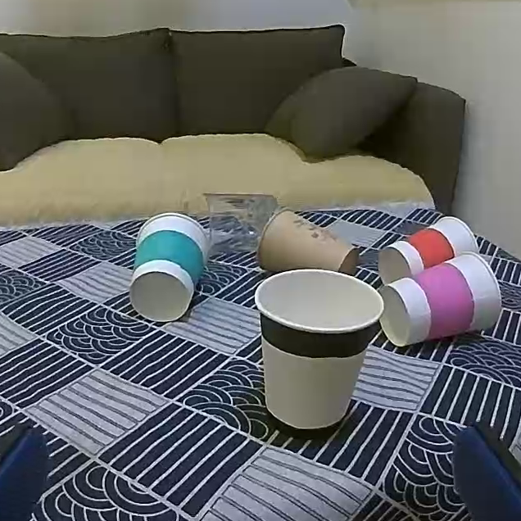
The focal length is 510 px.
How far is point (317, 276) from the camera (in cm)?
32.2
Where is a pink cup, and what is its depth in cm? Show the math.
Pixel: (457, 296)
Opposite edges: (433, 267), (446, 336)
Size in the image = √((446 − 433)² + (336 − 267)²) = 70 px
Actual size ≈ 5.8 cm
Depth = focal length × actual size / size in the image = 510 × 5.8 / 70 = 42.3 cm
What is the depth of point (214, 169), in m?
1.072
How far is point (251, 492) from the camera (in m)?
0.270
